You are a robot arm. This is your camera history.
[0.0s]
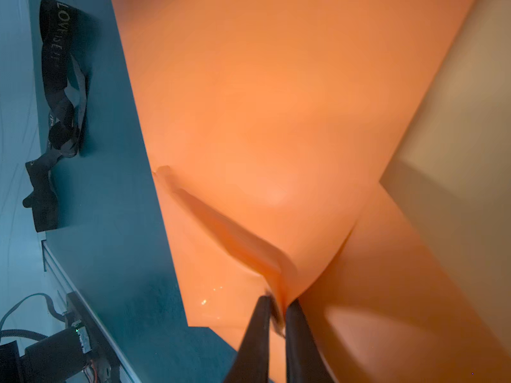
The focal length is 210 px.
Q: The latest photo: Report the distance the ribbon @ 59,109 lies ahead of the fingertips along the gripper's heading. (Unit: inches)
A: About 10.1 inches
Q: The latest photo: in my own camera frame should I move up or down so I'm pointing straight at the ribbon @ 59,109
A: Up
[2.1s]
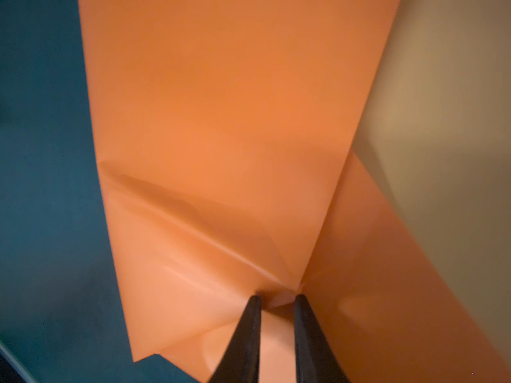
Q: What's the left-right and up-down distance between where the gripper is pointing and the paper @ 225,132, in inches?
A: Left: 0.7 inches, then up: 2.6 inches
